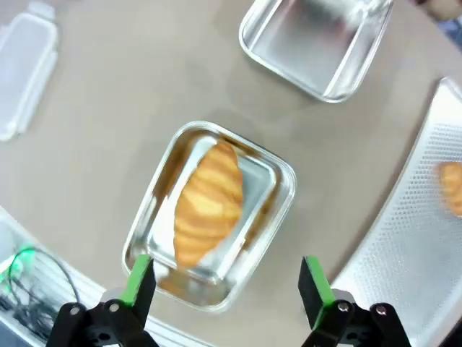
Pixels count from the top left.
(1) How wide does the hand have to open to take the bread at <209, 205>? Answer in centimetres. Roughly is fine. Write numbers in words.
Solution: Six centimetres
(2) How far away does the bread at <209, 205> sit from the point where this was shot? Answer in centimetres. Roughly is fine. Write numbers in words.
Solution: Twenty-five centimetres
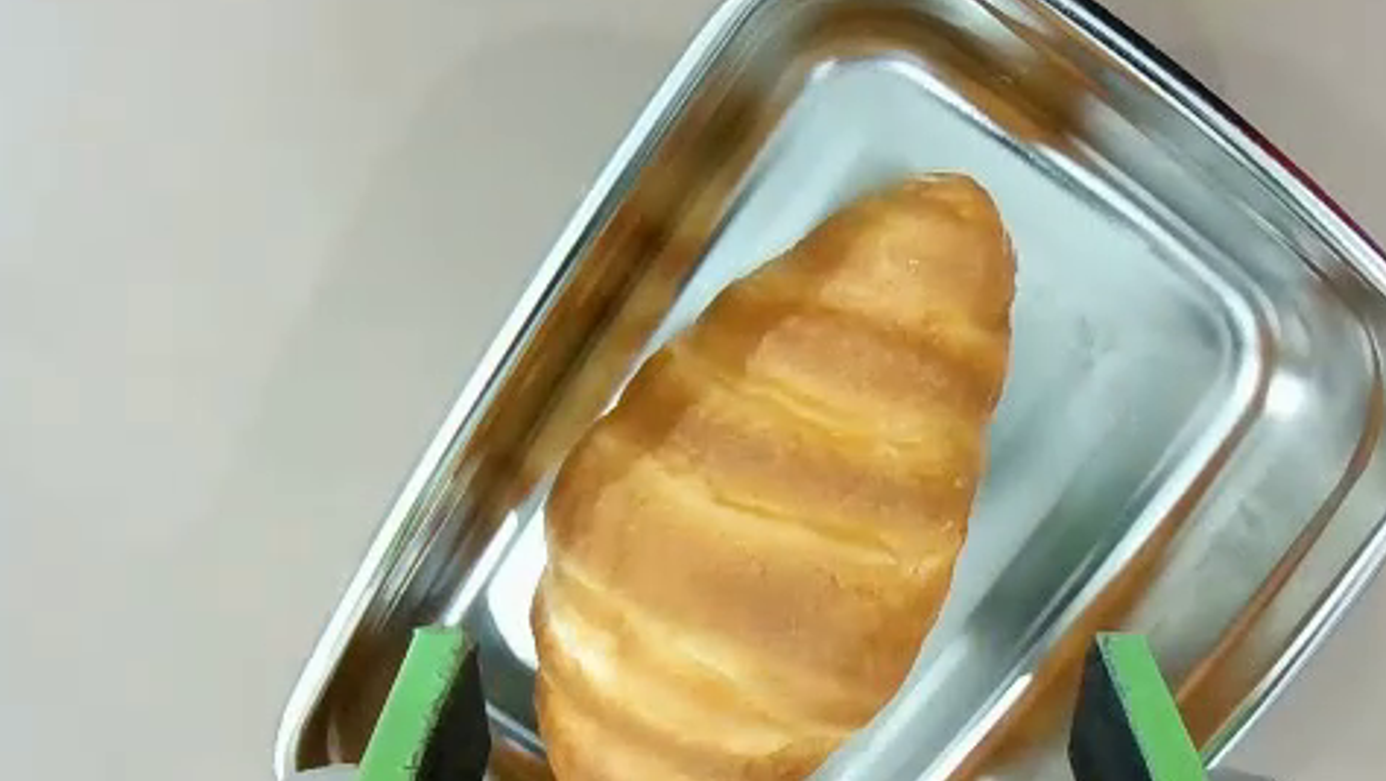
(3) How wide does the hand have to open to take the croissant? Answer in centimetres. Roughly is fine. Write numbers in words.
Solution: Six centimetres
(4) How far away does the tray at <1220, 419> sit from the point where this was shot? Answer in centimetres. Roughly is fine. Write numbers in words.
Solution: Nineteen centimetres
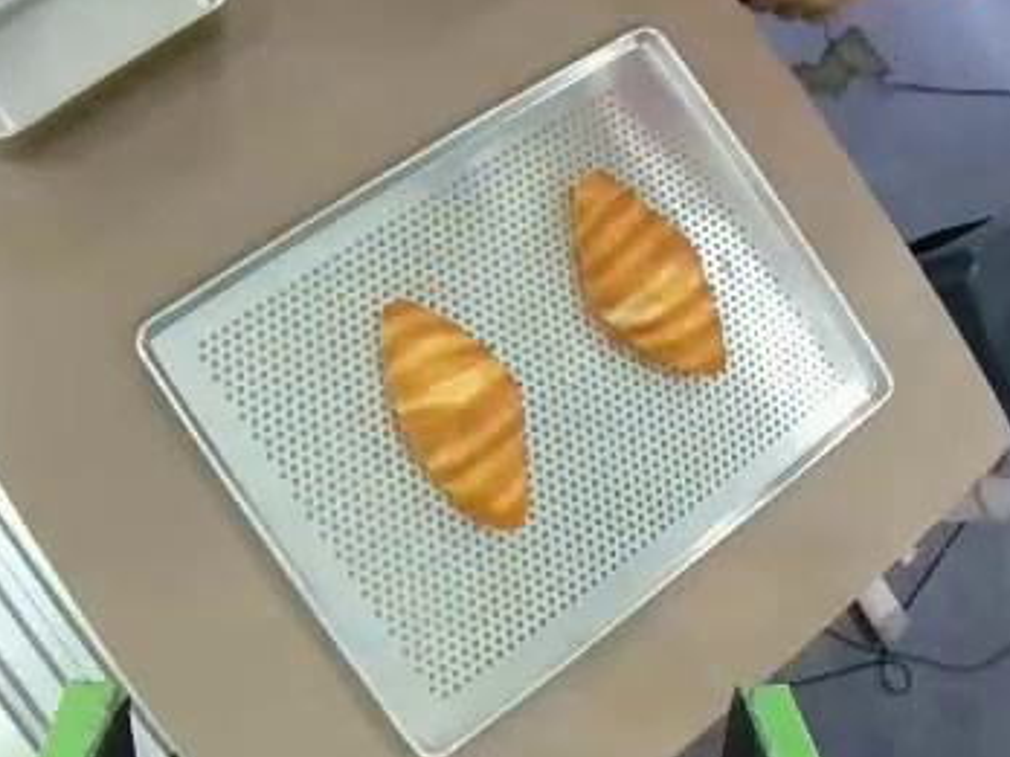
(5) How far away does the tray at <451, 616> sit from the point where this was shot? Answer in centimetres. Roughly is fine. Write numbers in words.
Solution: Sixty-two centimetres
